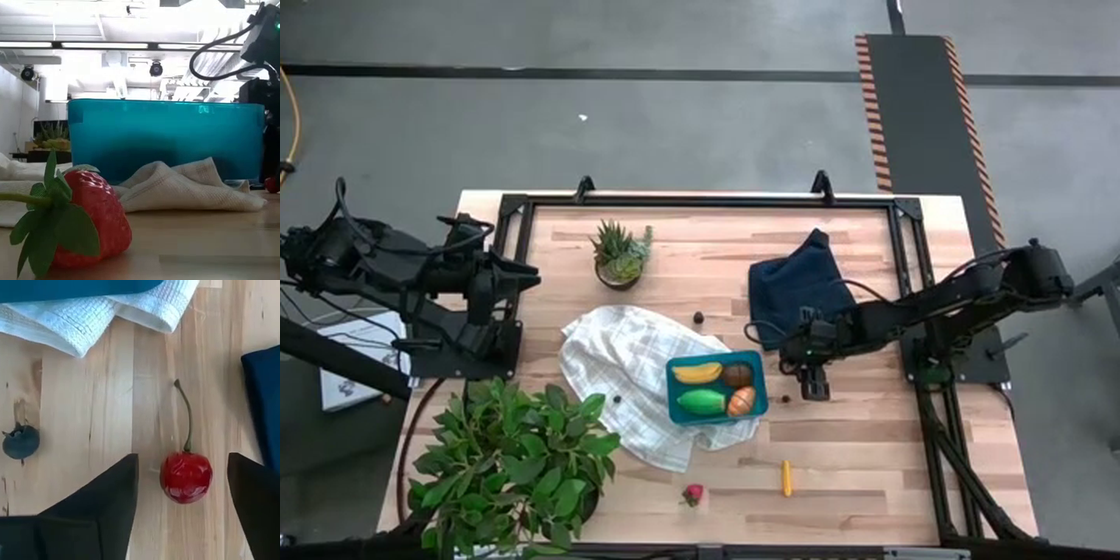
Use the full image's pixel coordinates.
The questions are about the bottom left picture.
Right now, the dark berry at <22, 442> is 7.2 cm from the gripper tips.
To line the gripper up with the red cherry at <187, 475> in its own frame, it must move 0.2 cm down.
